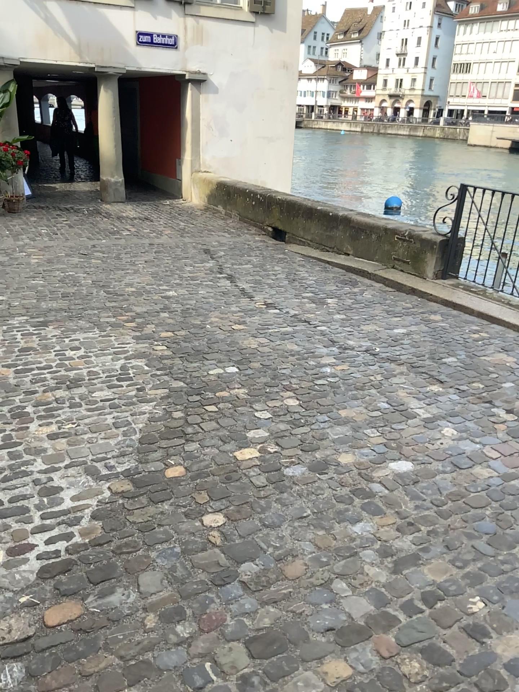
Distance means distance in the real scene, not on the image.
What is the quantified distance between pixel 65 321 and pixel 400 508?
2964mm

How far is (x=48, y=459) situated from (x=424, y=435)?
1.95 meters

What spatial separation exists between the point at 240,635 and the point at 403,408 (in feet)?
6.44

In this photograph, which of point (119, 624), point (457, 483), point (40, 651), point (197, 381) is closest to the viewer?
point (40, 651)

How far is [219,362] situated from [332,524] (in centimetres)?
177

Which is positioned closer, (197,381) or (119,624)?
(119,624)

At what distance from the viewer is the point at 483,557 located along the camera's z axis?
2.22 m

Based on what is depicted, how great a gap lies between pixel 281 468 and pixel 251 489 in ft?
0.77

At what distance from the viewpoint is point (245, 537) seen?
7.34 feet

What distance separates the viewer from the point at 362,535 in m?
2.30

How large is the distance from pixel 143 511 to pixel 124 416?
0.84 meters

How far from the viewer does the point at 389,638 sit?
183 centimetres

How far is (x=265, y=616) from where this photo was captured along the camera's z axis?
189cm

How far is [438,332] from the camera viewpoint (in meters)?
4.89

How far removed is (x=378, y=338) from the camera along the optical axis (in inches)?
183

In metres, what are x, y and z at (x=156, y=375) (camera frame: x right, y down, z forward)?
(-0.64, 0.24, 3.63)

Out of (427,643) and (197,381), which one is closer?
(427,643)

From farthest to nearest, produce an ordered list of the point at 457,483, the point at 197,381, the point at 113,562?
the point at 197,381 > the point at 457,483 > the point at 113,562

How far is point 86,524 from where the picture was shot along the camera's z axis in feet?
7.38

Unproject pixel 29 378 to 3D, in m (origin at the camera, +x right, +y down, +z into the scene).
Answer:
(-1.37, 0.24, 3.43)

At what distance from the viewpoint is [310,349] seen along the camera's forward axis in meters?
4.30

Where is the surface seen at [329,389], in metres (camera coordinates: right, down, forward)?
(0.45, 0.32, 3.65)
